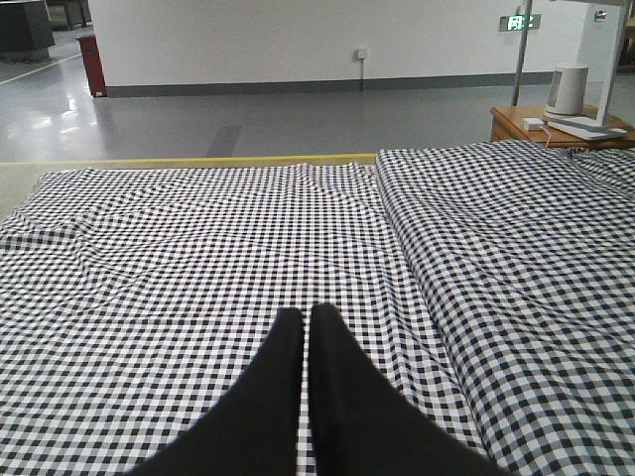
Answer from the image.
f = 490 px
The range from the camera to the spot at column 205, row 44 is 4.538 meters.
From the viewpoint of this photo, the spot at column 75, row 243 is 1.107 meters away.
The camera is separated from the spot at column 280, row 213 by 1.206 meters.
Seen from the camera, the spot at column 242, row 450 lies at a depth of 0.062 meters.
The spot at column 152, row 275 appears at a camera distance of 0.979 meters.
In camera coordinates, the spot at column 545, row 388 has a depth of 0.577 meters.
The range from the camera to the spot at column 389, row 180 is 1.238 meters.
